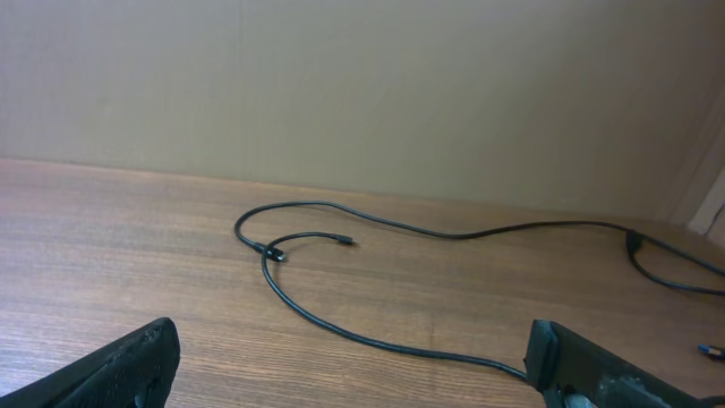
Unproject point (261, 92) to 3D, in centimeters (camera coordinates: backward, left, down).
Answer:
(-57.9, 15.4, -17.5)

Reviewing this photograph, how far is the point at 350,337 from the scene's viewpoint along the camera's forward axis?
337mm

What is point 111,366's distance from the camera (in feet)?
0.23

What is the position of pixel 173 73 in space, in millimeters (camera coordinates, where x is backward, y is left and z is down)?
(-575, 291, -205)

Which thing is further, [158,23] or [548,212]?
[548,212]

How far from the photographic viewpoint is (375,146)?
0.61 meters

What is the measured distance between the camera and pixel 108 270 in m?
0.40

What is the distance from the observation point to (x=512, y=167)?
60.5 cm

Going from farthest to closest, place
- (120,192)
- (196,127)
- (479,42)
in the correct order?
(196,127)
(120,192)
(479,42)

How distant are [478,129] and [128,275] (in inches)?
20.30

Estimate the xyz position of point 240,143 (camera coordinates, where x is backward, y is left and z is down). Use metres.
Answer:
(-0.617, 0.198, -0.100)

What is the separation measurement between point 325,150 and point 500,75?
29.3 centimetres

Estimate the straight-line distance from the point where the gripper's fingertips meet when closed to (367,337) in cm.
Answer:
26.0

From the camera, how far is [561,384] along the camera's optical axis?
0.08 m

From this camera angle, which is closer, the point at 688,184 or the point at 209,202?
the point at 209,202

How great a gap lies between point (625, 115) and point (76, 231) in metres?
0.79

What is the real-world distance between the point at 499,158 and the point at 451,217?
0.13m

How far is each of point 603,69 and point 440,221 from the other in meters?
0.33

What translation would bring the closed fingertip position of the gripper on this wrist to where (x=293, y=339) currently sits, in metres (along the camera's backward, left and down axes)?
(-0.237, 0.058, 0.089)

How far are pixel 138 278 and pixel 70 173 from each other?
35.7cm

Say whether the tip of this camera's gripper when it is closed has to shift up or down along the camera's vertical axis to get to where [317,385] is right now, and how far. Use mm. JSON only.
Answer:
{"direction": "down", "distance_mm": 110}

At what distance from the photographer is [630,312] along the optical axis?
1.324 ft

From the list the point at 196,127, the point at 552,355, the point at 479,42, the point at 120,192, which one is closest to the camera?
the point at 552,355

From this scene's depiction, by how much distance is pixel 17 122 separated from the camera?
24.67 inches

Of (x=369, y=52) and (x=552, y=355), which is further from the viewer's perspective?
(x=369, y=52)

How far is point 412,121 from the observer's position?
58.4 centimetres

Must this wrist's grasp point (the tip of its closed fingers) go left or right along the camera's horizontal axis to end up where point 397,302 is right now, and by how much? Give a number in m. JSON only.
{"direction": "right", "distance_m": 0.041}
